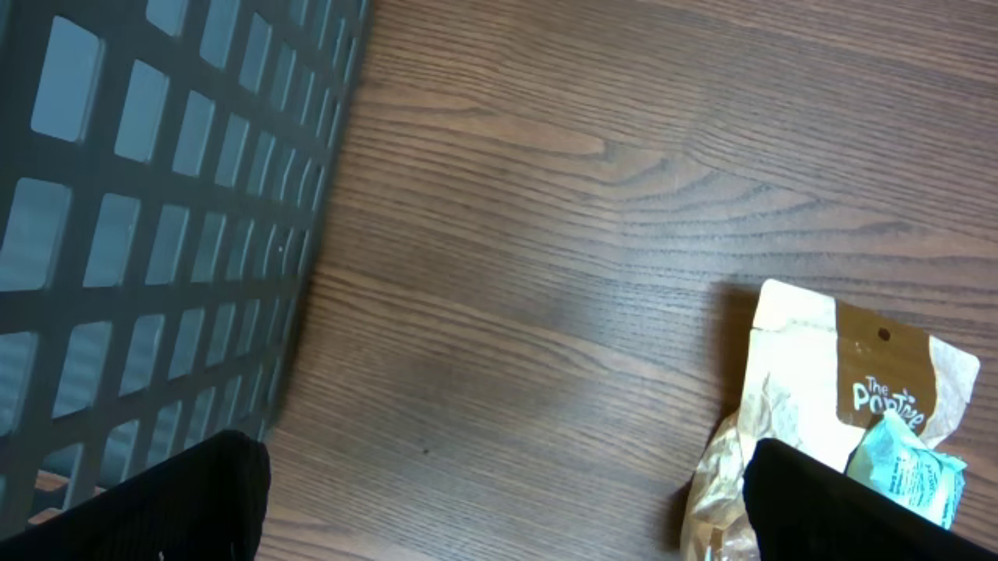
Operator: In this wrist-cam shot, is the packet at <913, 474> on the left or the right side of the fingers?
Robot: right
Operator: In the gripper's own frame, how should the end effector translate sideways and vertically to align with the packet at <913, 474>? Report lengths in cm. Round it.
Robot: right 20, down 11
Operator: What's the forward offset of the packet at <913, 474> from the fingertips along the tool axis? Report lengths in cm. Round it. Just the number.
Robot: 10
